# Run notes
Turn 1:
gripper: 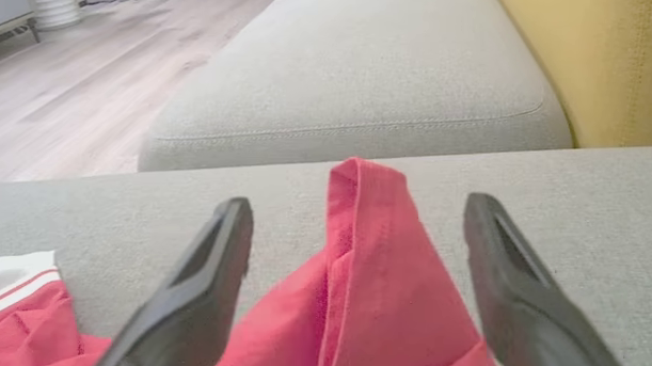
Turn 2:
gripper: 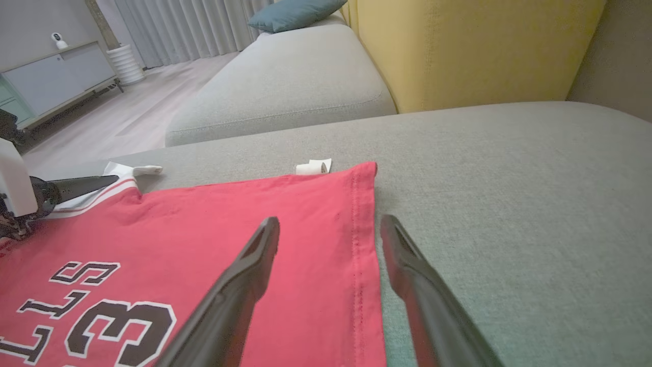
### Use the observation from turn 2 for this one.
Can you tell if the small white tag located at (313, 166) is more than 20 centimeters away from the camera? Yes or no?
yes

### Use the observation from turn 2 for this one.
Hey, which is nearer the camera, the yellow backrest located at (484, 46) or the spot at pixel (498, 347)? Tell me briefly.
Looks like the spot at pixel (498, 347).

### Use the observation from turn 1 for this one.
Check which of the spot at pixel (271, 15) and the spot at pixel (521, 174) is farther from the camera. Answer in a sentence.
I think the spot at pixel (271, 15).

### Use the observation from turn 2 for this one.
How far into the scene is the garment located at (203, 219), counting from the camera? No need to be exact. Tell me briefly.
23 centimeters or so.

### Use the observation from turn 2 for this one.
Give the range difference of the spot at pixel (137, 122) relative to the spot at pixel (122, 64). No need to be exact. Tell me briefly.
Something like -90 centimeters.

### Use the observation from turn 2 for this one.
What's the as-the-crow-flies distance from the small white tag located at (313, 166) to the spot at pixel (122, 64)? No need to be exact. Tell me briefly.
Estimated: 354 centimeters.

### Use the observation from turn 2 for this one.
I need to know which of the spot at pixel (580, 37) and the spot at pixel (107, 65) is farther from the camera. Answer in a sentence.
It's the spot at pixel (107, 65).

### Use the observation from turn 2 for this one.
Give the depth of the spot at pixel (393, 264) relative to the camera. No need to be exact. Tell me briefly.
Approximately 9 centimeters.

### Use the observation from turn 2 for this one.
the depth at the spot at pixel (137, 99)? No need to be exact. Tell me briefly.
Roughly 221 centimeters from the viewpoint.

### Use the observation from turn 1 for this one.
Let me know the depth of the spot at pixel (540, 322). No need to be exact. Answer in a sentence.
I'd say 7 centimeters.

